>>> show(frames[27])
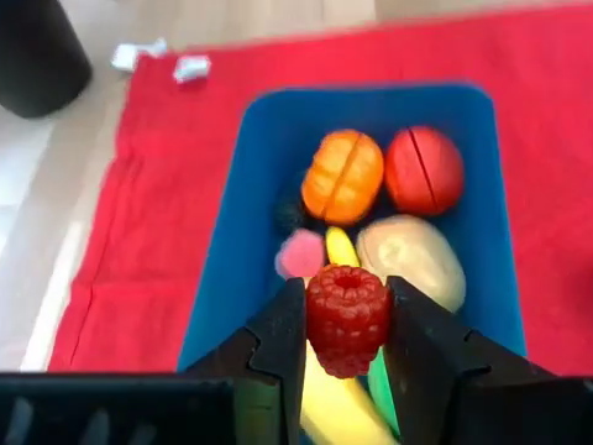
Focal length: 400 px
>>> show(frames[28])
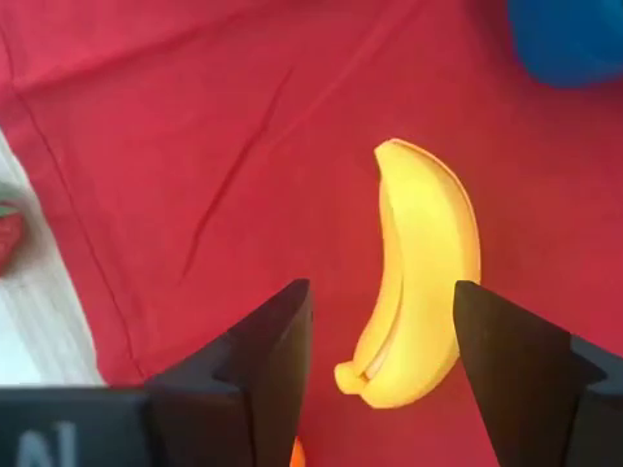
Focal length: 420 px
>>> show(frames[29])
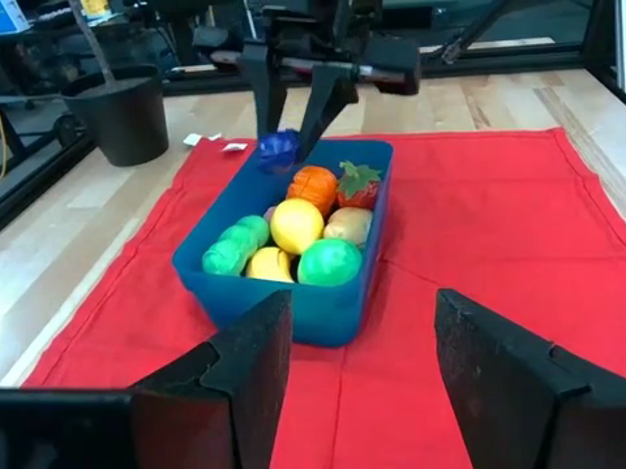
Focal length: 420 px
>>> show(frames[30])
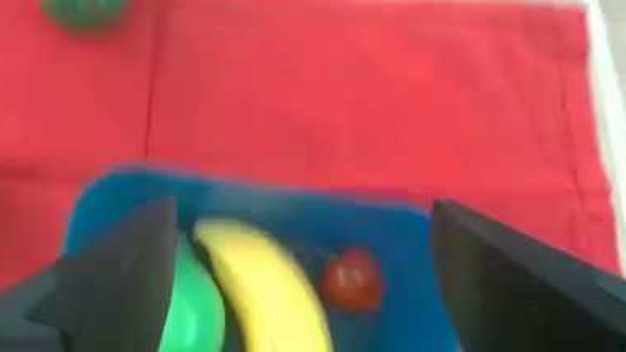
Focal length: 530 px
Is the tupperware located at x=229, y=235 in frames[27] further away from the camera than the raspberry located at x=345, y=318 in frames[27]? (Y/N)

Y.

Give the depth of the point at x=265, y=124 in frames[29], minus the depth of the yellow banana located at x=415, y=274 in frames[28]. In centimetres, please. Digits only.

21.0

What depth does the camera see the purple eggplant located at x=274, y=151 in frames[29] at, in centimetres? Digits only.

32.3

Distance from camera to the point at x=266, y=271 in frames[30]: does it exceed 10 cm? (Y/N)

Y.

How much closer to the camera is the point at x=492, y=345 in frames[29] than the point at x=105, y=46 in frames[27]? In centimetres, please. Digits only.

32.3

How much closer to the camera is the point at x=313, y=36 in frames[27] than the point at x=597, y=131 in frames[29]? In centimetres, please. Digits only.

13.5

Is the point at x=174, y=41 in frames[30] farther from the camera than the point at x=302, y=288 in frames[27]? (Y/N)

Y.

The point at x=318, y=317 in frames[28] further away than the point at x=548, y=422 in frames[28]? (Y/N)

Y.

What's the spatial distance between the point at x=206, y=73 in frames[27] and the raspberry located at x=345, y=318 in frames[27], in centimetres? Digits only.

30.6

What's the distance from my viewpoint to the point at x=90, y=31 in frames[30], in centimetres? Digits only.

23.2

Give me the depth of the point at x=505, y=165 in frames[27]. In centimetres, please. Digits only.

24.2

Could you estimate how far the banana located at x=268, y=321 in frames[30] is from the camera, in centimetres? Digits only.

19.3

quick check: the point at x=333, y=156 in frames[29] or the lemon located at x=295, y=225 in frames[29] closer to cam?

lemon located at x=295, y=225 in frames[29]

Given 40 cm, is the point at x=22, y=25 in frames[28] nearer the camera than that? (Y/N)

Y.

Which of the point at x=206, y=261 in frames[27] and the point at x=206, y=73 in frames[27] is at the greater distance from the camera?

point at x=206, y=73 in frames[27]

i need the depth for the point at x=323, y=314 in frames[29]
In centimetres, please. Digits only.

25.8

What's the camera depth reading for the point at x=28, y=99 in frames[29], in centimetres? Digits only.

359.2

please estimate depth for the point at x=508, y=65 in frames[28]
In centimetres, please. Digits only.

15.5

